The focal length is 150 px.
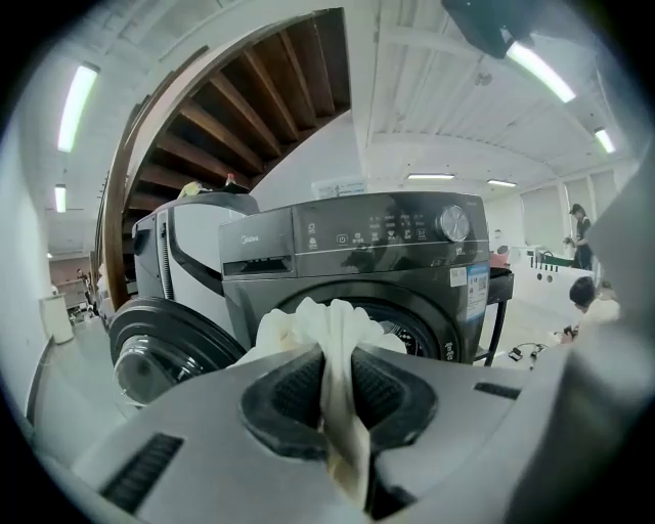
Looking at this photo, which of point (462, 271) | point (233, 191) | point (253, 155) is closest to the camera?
point (462, 271)

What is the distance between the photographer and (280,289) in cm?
28.4

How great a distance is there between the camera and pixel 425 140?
1.892 m

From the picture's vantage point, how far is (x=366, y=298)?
271mm

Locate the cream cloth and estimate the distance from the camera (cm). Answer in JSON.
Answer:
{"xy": [330, 339], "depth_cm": 10.0}

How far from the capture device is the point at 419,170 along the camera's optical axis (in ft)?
8.497

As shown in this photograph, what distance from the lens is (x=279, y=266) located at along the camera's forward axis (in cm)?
28.1

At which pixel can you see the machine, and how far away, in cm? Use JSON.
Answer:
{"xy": [358, 241], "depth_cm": 25.3}

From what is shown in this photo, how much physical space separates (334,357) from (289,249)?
21.5 cm

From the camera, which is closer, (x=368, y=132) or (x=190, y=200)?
(x=190, y=200)

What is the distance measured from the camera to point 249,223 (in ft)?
0.958

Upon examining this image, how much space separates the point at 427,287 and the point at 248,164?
6.027 feet

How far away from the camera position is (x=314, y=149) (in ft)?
5.084

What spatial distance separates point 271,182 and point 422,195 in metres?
1.792

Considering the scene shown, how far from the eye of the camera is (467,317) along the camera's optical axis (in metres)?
0.240

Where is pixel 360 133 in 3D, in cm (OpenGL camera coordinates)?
(41.0, 171.7, -164.2)

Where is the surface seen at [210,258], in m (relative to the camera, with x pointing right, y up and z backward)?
(-0.435, 0.022, -0.483)

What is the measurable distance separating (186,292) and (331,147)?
1917 millimetres

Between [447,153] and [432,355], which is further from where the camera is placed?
[447,153]
